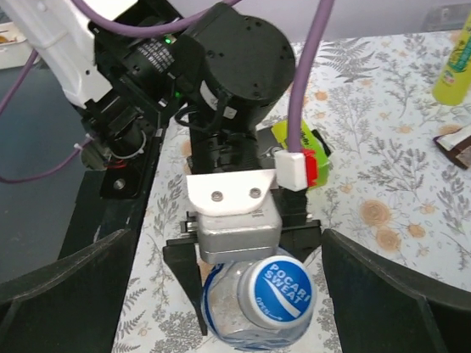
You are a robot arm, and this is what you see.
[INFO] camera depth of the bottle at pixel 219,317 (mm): 169
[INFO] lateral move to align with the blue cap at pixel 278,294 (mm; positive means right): 21
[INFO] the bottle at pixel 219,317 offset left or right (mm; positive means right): -4
